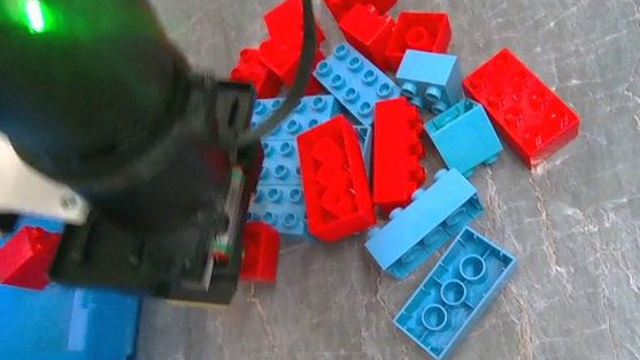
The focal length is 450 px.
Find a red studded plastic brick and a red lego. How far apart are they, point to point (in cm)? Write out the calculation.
Red studded plastic brick: at (534, 122), depth ~ 24.1 cm
Red lego: at (419, 30), depth ~ 27.9 cm
Gap across the image ~ 8.8 cm
Depth gap = 27.9 - 24.1 = 3.8 cm
Distance = sqrt(gap across the image**2 + depth gap**2) = sqrt(8.8**2 + 3.8**2) = 9.6 cm
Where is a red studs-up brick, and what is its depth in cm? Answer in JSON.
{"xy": [399, 174], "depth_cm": 24.8}
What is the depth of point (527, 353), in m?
0.231
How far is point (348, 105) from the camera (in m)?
0.287
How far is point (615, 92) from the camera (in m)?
0.248
